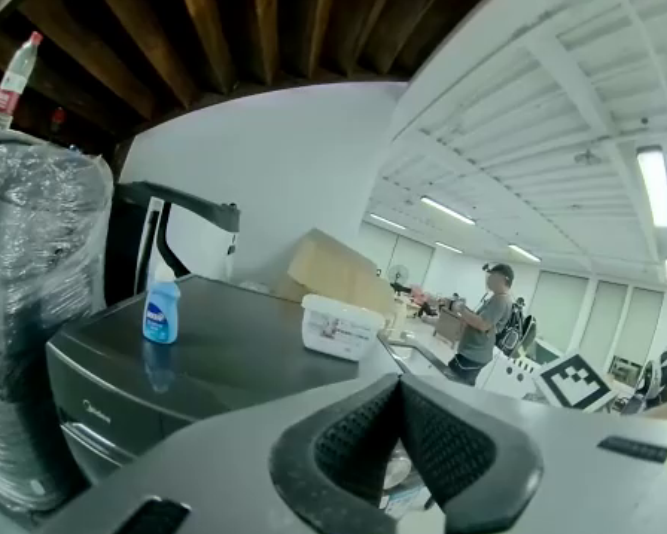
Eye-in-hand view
<question>closest to cam between the spot at pixel x=448, y=262 and the spot at pixel x=526, y=158?</question>
<answer>spot at pixel x=526, y=158</answer>
<question>How far from the camera would you say the spot at pixel x=411, y=165 is? In feet, please. Number only.</question>
<answer>9.9</answer>
<question>Has the spot at pixel x=375, y=289 got more than 4.7 feet of space between it and the camera?</question>
<answer>no</answer>
<question>If I'm looking through this camera, how far away is the spot at pixel x=435, y=226? In feet, please. Number only.</question>
<answer>14.5</answer>
<question>Figure out whether the spot at pixel x=472, y=286 or the spot at pixel x=556, y=247 is nearer the camera.</question>
<answer>spot at pixel x=556, y=247</answer>
<question>For the log: distance between the spot at pixel x=375, y=289 and the spot at pixel x=556, y=247? In feet, please. Number only.</question>
<answer>14.3</answer>
